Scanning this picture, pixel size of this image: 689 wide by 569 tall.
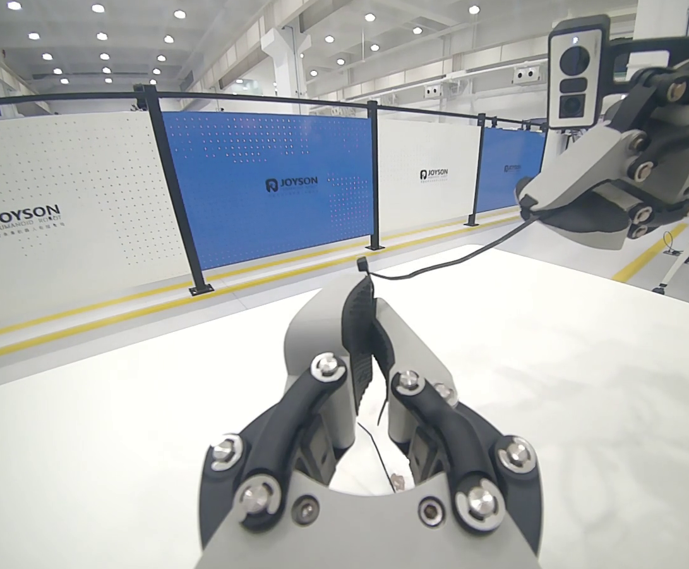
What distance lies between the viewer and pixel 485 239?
9.667 feet

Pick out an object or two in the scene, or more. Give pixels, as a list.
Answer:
- strap [447,263]

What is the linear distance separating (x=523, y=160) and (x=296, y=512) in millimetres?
4201

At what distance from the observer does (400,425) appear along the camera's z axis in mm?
87

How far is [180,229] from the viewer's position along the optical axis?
72.23 inches

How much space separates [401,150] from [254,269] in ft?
5.037

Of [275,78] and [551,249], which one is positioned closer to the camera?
[551,249]

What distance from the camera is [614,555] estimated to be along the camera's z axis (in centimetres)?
14.9

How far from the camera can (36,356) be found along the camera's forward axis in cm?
150.7

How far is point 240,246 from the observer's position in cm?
209.3

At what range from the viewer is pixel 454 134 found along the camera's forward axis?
2.770 m

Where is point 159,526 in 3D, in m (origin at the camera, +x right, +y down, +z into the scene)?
(-0.124, 0.161, 0.191)

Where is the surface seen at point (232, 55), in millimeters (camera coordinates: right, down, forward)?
(-1944, -3933, 5306)

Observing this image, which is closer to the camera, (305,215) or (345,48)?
(305,215)

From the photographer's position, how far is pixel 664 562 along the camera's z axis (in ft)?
0.453

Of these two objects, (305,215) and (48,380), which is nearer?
(48,380)

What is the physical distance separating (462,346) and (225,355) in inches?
11.53

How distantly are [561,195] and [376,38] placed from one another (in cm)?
646.8
